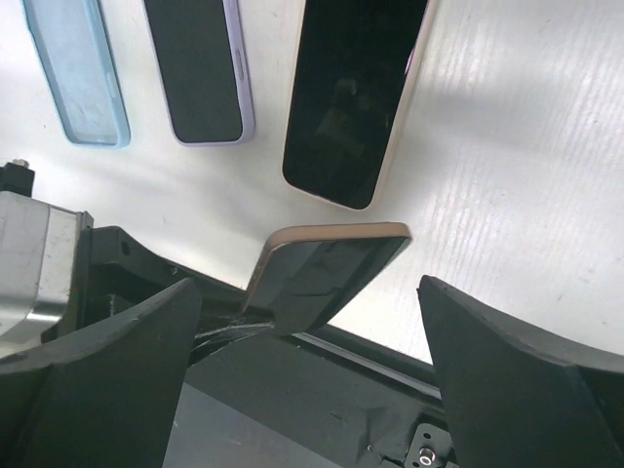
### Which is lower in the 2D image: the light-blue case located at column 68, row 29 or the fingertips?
In the 2D image, the fingertips appear lower than the light-blue case located at column 68, row 29.

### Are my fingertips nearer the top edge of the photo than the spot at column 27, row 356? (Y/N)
Y.

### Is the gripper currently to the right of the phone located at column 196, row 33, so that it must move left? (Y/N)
Y.

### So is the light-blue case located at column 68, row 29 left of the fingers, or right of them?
Hmm, left.

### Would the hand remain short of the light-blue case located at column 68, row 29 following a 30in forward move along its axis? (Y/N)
N.

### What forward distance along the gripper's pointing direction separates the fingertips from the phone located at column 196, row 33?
Roughly 196mm.

